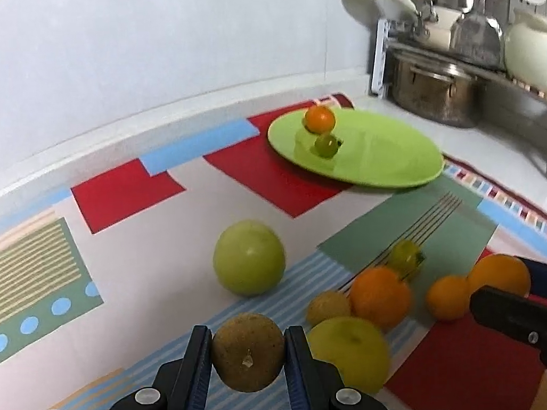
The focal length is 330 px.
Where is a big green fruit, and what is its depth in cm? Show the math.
Position in the image: (249, 259)
Edge pixels: (231, 225), (265, 291)
Span in pixels = sqrt((265 - 231)^2 + (291 - 225)^2) = 74 px
Real span: about 4.8 cm
Depth = focal length * real span / span in pixels = 330 * 4.8 / 74 = 21.4 cm
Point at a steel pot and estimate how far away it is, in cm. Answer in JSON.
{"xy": [438, 90], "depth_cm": 44.2}
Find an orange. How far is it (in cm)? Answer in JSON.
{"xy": [379, 297], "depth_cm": 17.8}
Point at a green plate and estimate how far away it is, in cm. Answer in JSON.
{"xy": [382, 153], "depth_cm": 37.1}
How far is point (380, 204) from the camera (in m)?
0.298
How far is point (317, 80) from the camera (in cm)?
48.2
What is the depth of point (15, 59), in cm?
21.7
